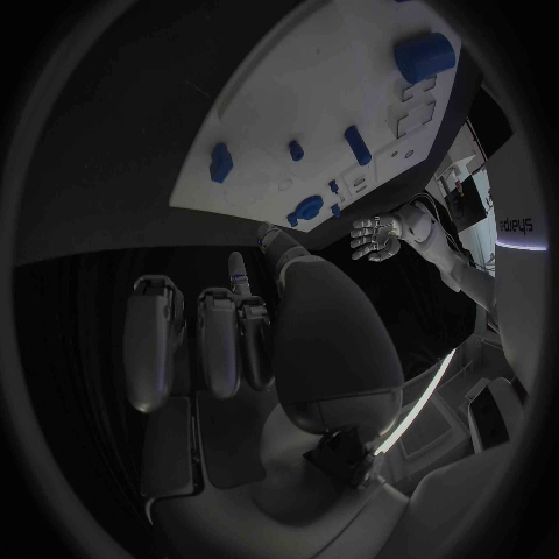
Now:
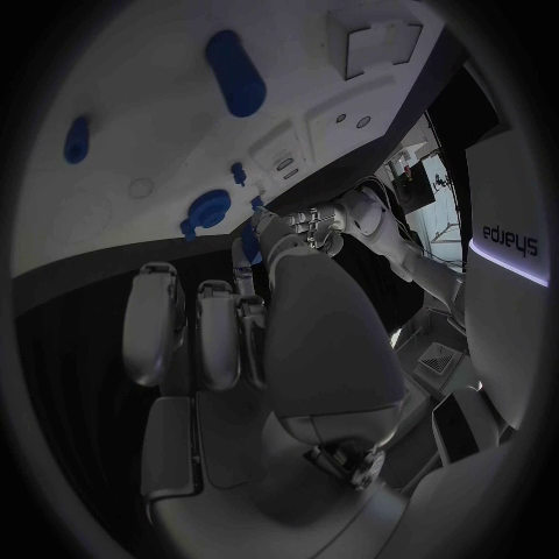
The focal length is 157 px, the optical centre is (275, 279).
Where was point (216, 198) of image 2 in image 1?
[315, 201]
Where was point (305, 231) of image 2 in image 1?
[370, 234]
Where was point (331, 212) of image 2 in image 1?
[390, 221]
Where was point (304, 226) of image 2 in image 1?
[369, 230]
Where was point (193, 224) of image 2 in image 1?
[298, 216]
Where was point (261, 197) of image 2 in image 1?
[339, 204]
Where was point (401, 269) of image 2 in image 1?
[450, 278]
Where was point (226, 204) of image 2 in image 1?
[320, 205]
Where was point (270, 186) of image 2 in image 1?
[347, 197]
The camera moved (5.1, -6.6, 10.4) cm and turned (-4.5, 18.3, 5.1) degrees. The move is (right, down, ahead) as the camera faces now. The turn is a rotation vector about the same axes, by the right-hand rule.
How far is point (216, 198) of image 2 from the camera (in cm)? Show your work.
In image 1: (315, 201)
Lens distortion: too large to triangulate
Estimated depth ≈ 17.8 cm
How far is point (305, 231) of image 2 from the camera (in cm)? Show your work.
In image 1: (370, 234)
Lens distortion: too large to triangulate
Estimated depth ≈ 31.8 cm
